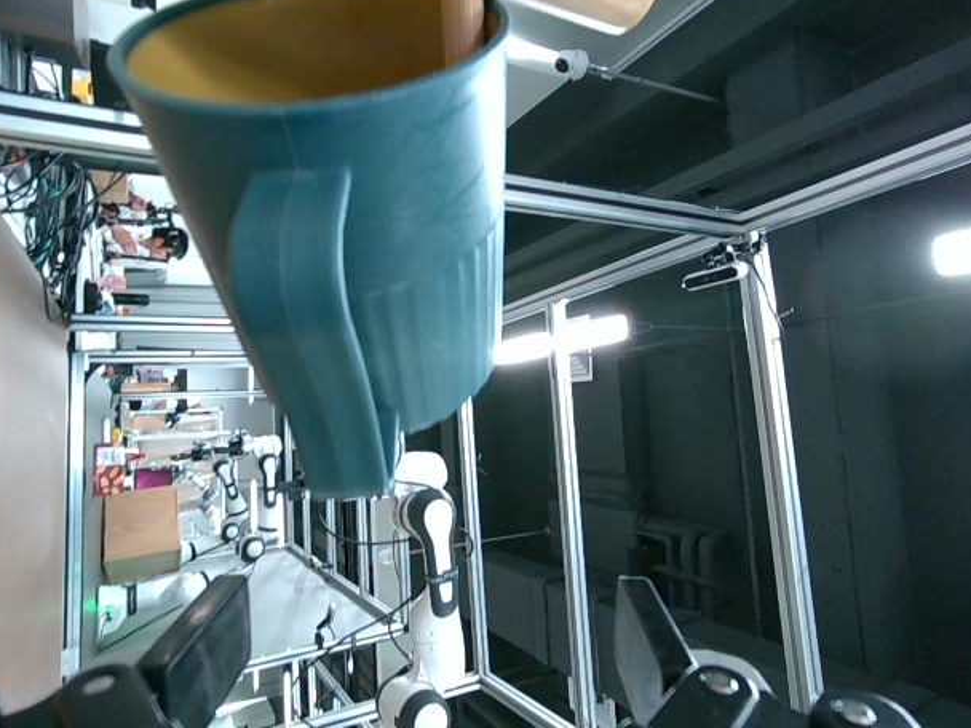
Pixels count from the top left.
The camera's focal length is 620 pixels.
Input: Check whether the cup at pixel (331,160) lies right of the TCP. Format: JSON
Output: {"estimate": false}
